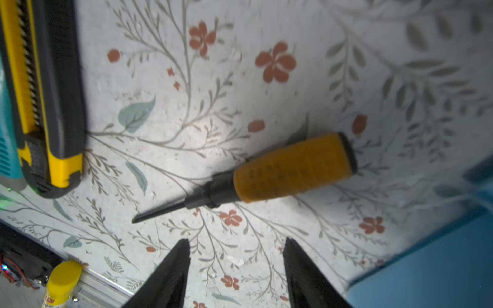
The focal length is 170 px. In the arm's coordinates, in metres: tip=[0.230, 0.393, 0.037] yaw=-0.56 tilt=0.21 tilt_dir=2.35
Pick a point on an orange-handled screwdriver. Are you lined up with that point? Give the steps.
Orange-handled screwdriver: pixel (293, 170)
Where the gripper would land: (244, 211)
Error right in the image: about 0.025 m
Error up in the image: about 0.044 m
Image right, in the arm's axes = (cos(yaw), sin(yaw)) = (cos(-0.56), sin(-0.56)) = (0.847, -0.531)
Image up, in the arm's axes = (-sin(yaw), cos(yaw)) = (0.531, 0.847)
Move = error right * image right + error up * image up = 0.025 * (0.847, -0.531) + 0.044 * (0.531, 0.847) = (0.045, 0.024) m
Goal = tip + move = (0.230, 0.393) + (0.045, 0.024) = (0.275, 0.417) m
Distance to move = sqrt(0.045^2 + 0.024^2) = 0.051 m
Lined up (within 0.02 m)? 0.051 >= 0.02, so no
